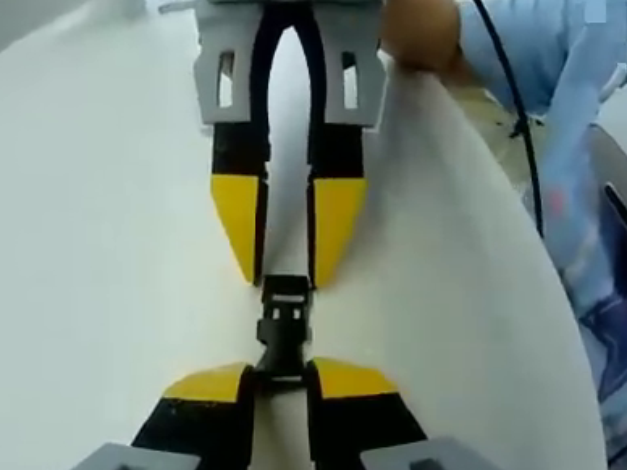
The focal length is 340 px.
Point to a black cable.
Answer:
(496, 42)

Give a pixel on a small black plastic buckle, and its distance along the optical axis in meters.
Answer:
[283,325], 0.134 meters

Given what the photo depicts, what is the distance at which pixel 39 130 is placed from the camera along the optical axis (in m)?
0.254

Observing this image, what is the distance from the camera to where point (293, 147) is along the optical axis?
0.751 feet

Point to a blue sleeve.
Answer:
(547, 42)

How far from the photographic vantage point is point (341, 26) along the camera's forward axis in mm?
134

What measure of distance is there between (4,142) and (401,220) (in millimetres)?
389

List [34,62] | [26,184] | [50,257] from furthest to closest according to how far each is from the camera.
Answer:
[34,62] → [26,184] → [50,257]

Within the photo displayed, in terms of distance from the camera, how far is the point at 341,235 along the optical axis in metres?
0.152

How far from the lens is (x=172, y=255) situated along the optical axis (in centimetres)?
16.6

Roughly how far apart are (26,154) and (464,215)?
0.360 meters

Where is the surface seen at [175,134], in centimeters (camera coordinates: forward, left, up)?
(23.9, 10.5, 7.6)

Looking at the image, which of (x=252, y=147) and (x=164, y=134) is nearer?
(x=252, y=147)

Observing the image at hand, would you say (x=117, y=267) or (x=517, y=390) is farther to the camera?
(x=117, y=267)

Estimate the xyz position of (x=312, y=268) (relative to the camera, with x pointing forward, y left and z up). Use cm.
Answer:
(15.7, 0.0, -1.6)

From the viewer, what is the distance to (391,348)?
140mm

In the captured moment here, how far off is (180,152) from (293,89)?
125 mm

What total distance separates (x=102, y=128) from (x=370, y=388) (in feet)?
0.949

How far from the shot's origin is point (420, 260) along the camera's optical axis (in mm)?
170

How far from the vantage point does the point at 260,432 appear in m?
0.114
